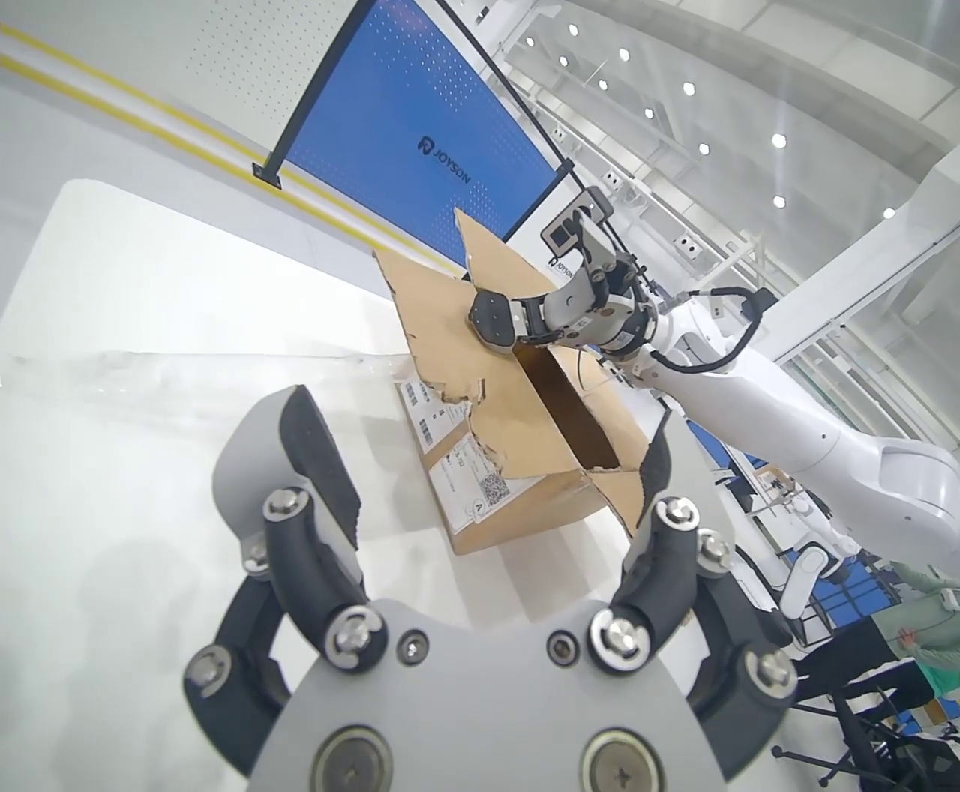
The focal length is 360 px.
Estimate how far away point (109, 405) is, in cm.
22.2
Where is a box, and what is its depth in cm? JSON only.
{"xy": [525, 452], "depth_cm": 28.0}
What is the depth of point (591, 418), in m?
0.492
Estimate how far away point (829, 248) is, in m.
6.609
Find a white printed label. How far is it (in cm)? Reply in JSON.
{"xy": [471, 490], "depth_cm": 34.9}
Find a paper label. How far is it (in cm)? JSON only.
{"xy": [435, 419], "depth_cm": 39.6}
